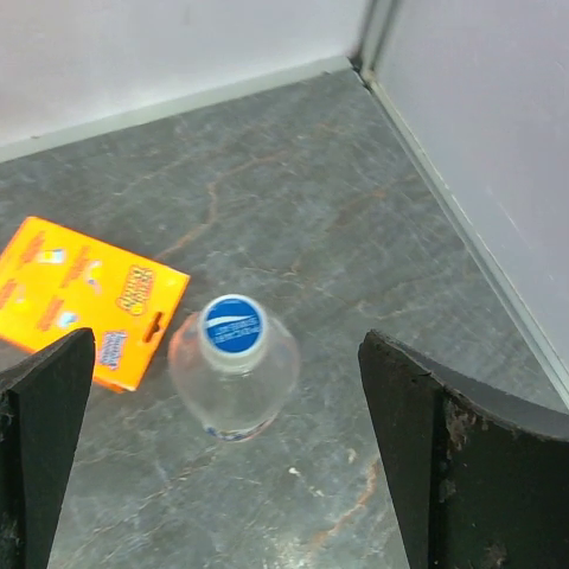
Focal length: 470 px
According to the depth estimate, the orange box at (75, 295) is 0.371 m from the camera.
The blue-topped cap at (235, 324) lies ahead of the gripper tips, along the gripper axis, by 0.032 m.
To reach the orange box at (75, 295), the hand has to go left.
